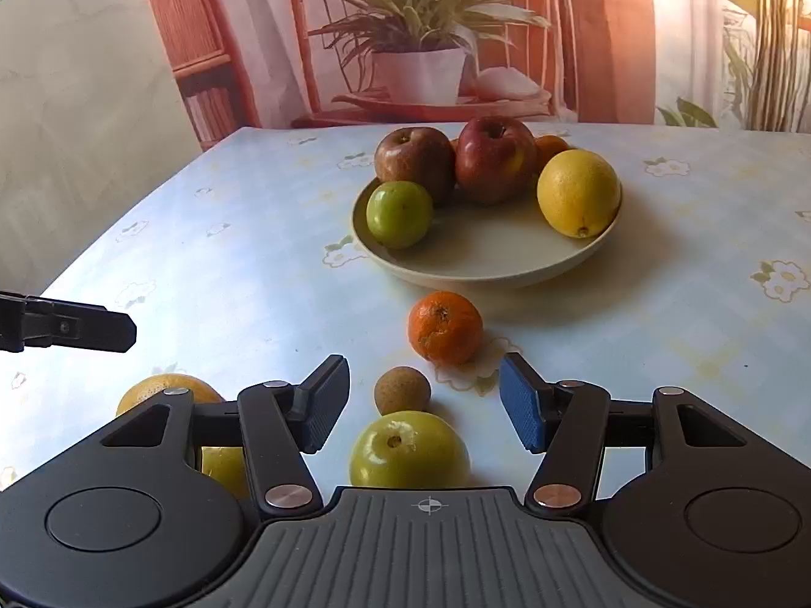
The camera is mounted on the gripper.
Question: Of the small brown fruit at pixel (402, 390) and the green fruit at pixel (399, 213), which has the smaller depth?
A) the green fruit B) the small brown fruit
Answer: B) the small brown fruit

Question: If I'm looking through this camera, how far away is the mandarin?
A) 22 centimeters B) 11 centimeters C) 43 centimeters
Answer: A) 22 centimeters

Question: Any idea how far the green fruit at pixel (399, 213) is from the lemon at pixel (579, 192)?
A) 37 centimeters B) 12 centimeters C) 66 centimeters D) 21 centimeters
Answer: B) 12 centimeters

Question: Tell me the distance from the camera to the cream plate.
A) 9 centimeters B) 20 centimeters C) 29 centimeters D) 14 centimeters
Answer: C) 29 centimeters

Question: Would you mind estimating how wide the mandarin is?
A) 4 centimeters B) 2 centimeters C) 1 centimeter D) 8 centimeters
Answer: A) 4 centimeters

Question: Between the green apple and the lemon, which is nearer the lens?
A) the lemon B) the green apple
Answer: B) the green apple

